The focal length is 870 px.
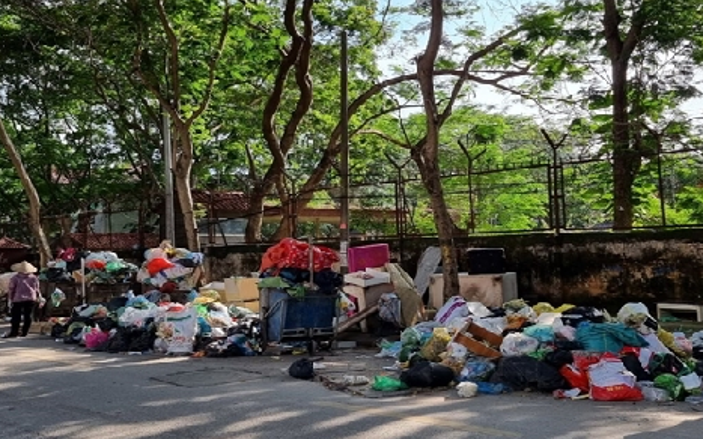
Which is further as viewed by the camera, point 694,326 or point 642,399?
point 694,326

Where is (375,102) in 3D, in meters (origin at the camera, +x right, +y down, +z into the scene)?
(0.73, -3.54, 26.27)

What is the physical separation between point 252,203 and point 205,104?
5593mm

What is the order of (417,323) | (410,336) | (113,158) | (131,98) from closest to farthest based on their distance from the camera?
(410,336) < (417,323) < (131,98) < (113,158)

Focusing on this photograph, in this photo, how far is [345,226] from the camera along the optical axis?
15481mm

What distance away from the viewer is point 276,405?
8.15 metres

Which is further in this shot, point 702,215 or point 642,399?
point 702,215

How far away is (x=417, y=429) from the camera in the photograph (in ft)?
22.6

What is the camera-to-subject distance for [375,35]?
934 inches

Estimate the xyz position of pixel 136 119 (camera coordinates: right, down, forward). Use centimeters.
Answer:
(-683, -318, 2753)

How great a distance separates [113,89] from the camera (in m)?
26.0

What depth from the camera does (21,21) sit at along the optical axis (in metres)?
24.6

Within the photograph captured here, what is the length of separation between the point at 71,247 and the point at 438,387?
19.7 meters

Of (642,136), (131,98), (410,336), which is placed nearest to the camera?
(410,336)

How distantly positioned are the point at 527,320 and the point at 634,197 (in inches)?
378

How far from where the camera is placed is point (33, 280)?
16.8 m

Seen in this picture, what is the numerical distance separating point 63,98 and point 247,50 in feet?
29.6

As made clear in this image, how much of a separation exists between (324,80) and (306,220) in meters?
8.27

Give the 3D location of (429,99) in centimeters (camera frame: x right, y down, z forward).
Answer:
(122, -186, 1347)

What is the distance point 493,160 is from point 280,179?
28.9ft

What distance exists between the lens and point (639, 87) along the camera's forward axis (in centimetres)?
1757

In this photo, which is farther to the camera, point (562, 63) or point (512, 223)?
point (512, 223)

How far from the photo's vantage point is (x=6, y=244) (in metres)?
26.0
